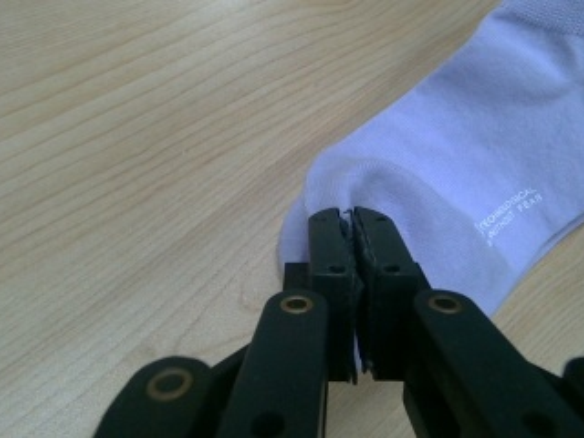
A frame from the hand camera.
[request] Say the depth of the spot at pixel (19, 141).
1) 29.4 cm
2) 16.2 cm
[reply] 2
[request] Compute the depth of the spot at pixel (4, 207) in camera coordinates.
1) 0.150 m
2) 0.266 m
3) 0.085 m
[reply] 1
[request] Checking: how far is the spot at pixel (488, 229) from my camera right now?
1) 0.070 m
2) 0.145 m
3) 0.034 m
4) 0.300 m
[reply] 2
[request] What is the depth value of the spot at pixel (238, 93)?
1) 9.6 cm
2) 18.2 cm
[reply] 2
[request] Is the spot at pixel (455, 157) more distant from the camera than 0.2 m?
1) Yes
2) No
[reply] 2
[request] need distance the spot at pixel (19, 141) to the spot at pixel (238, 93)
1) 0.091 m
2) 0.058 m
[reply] 1
